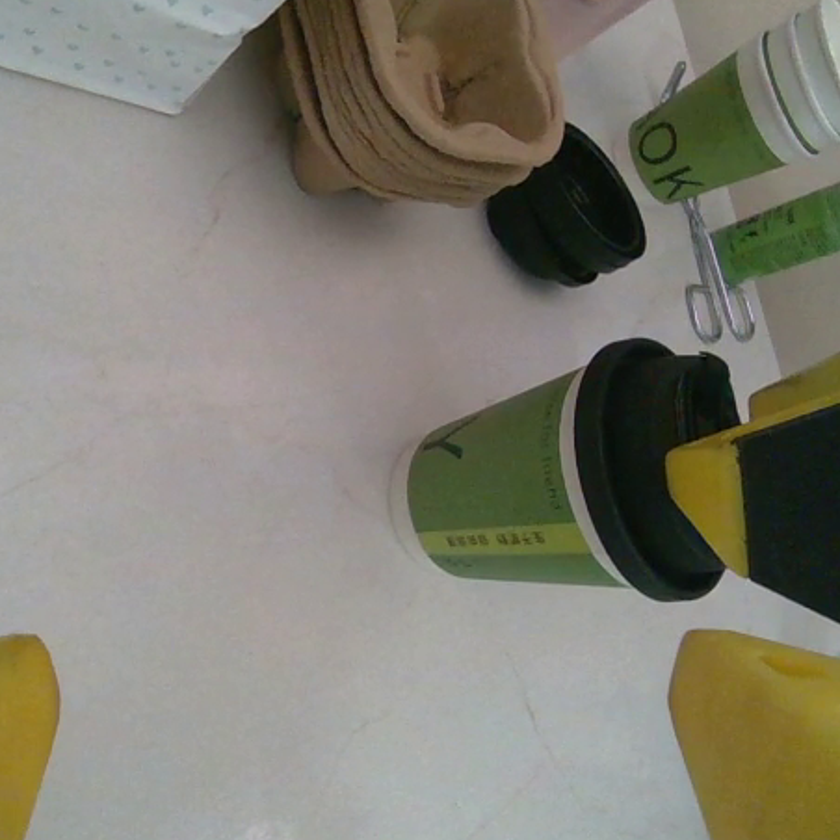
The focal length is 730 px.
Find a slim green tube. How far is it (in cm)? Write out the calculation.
Location: (835, 218)
Edges: (787, 203), (808, 261)
Apparent size = sqrt((808 - 787)**2 + (261 - 203)**2) = 62 px
Physical size ~ 4.7 cm
Depth = focal length * physical size / apparent size = 730 * 4.7 / 62 = 55.3 cm
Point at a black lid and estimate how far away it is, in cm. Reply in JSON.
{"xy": [649, 400], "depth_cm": 22.4}
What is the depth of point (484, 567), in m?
0.283
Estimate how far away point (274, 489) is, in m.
0.274
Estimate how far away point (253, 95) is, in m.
0.315
